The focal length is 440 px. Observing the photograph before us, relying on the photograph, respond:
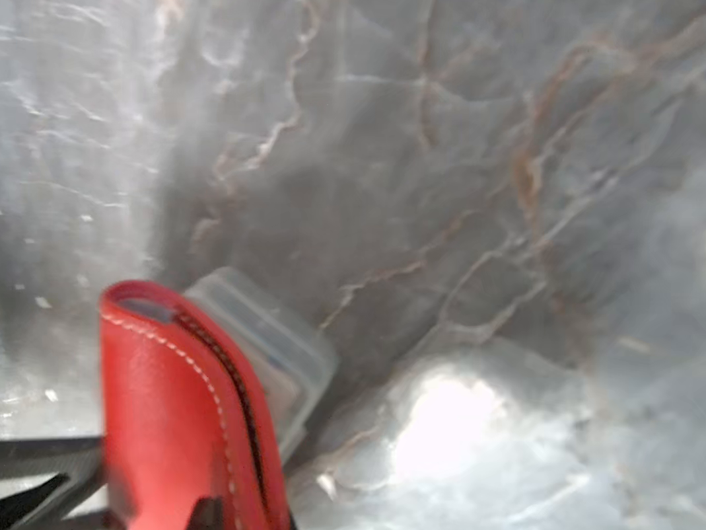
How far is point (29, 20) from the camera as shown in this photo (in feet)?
0.37

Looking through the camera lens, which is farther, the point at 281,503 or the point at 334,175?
the point at 334,175

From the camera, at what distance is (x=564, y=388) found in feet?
0.33

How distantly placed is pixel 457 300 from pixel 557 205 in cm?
2.5

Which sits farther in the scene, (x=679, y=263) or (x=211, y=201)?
(x=211, y=201)

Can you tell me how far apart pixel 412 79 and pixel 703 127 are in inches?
1.69

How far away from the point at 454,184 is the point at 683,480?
0.220 feet

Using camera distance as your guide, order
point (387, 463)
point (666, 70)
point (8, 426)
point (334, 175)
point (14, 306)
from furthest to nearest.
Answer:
point (8, 426) > point (14, 306) > point (387, 463) > point (334, 175) > point (666, 70)

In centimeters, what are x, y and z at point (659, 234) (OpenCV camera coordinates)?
(4.8, -0.5, 8.6)

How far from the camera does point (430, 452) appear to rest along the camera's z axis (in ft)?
0.38

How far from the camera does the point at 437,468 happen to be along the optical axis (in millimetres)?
118

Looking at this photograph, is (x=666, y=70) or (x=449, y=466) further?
(x=449, y=466)

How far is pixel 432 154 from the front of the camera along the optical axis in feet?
0.30

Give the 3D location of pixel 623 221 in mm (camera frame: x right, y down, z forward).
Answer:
(43, -7, 87)

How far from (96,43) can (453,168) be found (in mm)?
96

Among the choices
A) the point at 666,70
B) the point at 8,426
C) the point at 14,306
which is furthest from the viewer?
the point at 8,426

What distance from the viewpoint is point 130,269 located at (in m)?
0.13

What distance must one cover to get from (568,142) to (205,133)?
0.08 metres

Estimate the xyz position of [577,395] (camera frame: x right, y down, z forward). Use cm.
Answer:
(4.2, 2.4, 10.0)

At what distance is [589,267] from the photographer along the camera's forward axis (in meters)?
0.09

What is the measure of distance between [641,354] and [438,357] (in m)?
0.04

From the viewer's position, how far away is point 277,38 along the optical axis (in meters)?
0.09

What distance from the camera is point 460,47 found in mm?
84
